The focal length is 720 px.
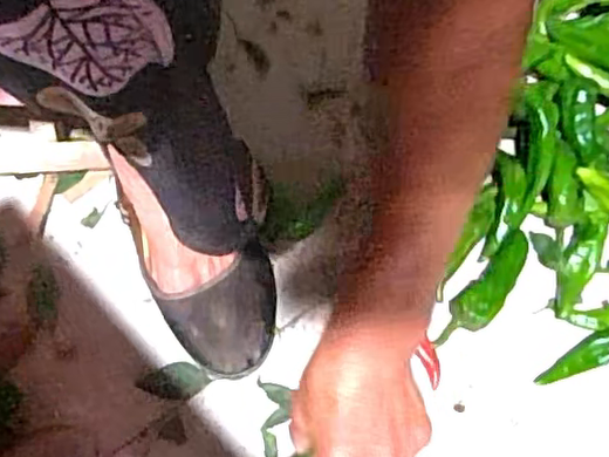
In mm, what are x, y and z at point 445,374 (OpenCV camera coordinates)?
(104, 110, 542)

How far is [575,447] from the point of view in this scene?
538mm

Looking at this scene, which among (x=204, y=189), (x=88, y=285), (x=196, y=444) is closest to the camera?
(x=204, y=189)

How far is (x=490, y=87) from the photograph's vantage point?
0.35 metres

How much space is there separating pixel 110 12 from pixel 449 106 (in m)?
0.20

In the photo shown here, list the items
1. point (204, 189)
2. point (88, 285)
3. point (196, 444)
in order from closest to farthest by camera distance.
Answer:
point (204, 189)
point (196, 444)
point (88, 285)

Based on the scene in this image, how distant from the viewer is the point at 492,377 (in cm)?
54.4

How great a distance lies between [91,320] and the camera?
1.790 feet

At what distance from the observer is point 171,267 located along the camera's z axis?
1.697 ft

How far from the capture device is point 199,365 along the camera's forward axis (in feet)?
1.75

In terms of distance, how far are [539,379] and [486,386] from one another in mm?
40

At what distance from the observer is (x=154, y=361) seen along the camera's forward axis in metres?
0.53

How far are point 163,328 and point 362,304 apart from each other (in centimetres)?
21.1

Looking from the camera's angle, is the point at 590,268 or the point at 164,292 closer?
the point at 164,292

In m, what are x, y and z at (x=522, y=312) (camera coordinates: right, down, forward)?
(0.165, 0.066, 0.570)

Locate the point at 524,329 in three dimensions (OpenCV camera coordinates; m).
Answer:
(0.165, 0.079, 0.564)

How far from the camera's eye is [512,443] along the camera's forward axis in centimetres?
53.0

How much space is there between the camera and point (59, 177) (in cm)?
59.7

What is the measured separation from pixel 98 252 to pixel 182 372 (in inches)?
4.85

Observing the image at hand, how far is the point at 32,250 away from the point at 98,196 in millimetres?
72

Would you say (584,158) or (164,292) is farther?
(584,158)

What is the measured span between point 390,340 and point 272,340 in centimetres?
16.9

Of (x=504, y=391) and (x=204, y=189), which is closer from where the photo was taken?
(x=204, y=189)
